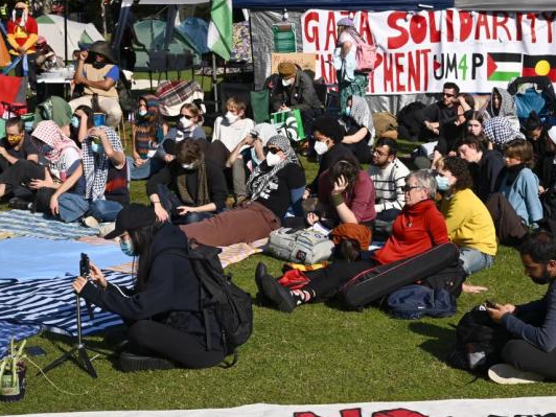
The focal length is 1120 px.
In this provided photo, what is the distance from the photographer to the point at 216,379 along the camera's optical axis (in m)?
7.95

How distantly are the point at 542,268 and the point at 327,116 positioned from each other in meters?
7.25

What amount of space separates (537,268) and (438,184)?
4242 millimetres

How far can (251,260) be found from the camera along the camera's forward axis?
11.7m

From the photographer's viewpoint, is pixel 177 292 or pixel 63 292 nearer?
pixel 177 292

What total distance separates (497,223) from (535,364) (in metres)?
4.38

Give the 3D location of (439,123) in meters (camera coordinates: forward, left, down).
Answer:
(16.82, -2.42, -1.28)

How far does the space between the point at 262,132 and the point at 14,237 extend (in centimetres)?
332

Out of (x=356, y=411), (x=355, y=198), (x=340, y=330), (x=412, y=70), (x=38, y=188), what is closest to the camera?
(x=356, y=411)

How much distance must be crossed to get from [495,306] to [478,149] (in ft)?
17.3

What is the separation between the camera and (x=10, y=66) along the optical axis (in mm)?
22931

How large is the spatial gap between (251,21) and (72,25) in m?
15.1

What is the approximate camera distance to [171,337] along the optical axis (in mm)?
7935

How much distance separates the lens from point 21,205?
568 inches

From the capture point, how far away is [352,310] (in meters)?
9.67

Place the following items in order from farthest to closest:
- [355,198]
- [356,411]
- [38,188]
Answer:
[38,188] > [355,198] > [356,411]

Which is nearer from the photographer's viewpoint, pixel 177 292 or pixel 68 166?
pixel 177 292

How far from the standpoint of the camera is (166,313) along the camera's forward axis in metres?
8.00

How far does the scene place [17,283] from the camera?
10696 mm

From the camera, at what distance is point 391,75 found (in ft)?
63.9

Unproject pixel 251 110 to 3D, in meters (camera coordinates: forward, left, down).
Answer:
(18.62, 0.42, -1.60)

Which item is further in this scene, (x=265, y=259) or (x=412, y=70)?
(x=412, y=70)

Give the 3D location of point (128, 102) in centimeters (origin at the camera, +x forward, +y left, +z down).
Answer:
(2106, 269, -191)
